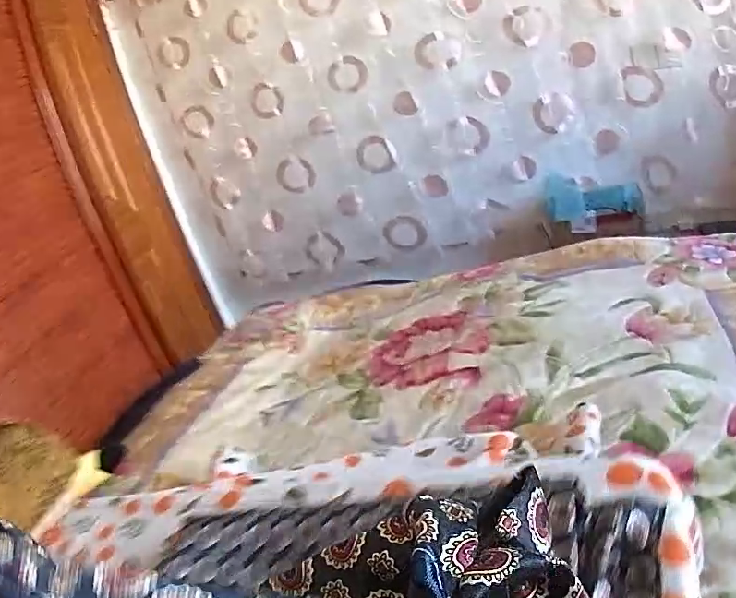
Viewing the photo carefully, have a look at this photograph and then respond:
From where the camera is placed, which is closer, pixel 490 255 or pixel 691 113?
pixel 691 113

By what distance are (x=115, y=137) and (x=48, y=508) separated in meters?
1.95

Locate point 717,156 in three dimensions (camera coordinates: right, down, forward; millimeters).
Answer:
(1090, -532, 1592)

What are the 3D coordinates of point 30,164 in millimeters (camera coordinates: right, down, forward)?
(-765, -347, 1117)

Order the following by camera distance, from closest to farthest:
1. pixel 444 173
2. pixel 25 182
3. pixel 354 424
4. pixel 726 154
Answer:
pixel 354 424, pixel 25 182, pixel 726 154, pixel 444 173

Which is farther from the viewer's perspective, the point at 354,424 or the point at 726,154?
the point at 726,154

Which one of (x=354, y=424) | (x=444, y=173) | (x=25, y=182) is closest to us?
(x=354, y=424)

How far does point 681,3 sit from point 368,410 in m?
1.58

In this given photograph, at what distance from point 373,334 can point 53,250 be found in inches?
29.81

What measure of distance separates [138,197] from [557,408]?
1.89 meters

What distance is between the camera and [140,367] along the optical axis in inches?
53.27

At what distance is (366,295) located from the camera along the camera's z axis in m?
1.43

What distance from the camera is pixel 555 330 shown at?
97.2 centimetres

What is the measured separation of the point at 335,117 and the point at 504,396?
1436 mm

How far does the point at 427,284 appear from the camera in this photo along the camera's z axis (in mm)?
1385

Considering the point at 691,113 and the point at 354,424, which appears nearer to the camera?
the point at 354,424

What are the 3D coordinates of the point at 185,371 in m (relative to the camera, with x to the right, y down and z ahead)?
(-0.434, 0.153, 1.307)

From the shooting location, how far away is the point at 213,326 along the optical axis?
2.43 meters

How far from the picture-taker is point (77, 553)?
1.212 ft

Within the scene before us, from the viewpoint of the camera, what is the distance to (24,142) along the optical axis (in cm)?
110.4

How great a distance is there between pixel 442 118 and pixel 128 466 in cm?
147.4

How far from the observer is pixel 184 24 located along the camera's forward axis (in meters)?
1.98

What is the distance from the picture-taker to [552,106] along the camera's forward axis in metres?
1.77
